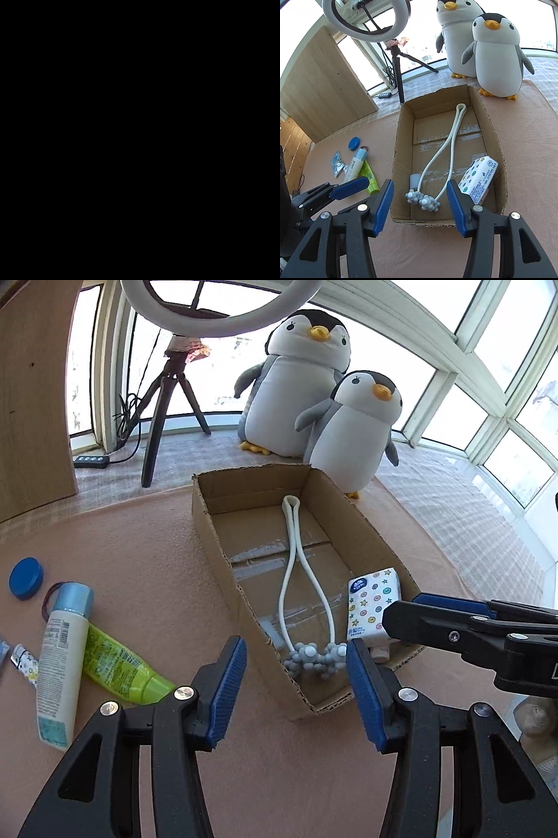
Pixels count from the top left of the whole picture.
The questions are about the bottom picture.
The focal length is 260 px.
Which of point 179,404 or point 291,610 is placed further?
point 179,404

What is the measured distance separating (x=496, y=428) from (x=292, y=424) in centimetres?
135.0

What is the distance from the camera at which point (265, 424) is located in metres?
0.407

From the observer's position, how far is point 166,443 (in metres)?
0.410

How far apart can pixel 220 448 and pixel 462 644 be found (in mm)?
455

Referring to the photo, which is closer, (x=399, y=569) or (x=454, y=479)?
(x=399, y=569)

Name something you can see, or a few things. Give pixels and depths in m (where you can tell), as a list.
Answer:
- open cardboard box (209,542)
- Vinda tissue pack (370,606): 0.237 m
- power strip (91,461): 0.326 m
- tripod (159,416): 0.298 m
- green tube (124,665): 0.175 m
- white looped massager (291,576): 0.287 m

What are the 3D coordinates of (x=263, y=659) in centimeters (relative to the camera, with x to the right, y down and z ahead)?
(-1.2, 7.7, 19.4)

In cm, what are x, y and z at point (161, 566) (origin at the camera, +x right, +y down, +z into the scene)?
(-12.4, 0.7, 25.9)

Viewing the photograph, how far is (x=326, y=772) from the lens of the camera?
0.556 feet

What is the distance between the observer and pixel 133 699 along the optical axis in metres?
0.160

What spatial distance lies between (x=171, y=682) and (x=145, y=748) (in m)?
0.064

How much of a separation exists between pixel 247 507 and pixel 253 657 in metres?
0.192

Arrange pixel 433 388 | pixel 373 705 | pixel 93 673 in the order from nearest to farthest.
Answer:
pixel 373 705 → pixel 93 673 → pixel 433 388

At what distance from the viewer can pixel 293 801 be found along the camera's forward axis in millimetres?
148

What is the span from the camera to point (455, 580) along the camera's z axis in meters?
0.377

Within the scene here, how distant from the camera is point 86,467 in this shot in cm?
32.7

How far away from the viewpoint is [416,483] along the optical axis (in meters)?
0.580
